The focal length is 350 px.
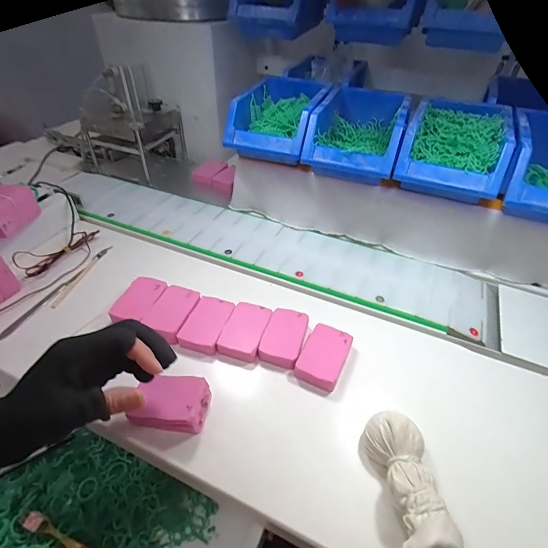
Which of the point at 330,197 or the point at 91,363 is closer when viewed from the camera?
the point at 91,363

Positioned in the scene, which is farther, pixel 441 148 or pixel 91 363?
pixel 441 148

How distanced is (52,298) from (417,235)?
1.717 ft

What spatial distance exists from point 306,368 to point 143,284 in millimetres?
234

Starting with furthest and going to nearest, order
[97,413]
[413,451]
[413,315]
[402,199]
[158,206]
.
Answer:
[158,206] → [402,199] → [413,315] → [413,451] → [97,413]

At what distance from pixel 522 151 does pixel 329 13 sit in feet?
1.191

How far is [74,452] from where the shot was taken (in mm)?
419

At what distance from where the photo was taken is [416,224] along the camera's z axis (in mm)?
512

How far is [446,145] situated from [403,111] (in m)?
0.078

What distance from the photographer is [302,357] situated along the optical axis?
378 mm

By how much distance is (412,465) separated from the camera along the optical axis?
0.941ft

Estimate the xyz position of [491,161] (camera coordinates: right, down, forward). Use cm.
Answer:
(27.0, -14.0, 43.0)

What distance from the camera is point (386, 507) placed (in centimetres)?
28.6

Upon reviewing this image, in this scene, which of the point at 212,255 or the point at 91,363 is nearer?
the point at 91,363

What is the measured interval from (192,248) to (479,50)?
0.520m

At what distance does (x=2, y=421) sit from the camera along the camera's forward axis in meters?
0.243

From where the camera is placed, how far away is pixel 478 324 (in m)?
0.438

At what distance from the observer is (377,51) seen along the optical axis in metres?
0.679

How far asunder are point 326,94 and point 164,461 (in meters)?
0.532

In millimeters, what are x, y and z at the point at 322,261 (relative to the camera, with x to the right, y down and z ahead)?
(71, -18, 509)

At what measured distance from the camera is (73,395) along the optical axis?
0.251m

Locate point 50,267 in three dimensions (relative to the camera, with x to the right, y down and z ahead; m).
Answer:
(-0.321, -0.010, 0.498)

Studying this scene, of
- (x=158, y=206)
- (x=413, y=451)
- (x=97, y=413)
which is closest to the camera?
(x=97, y=413)
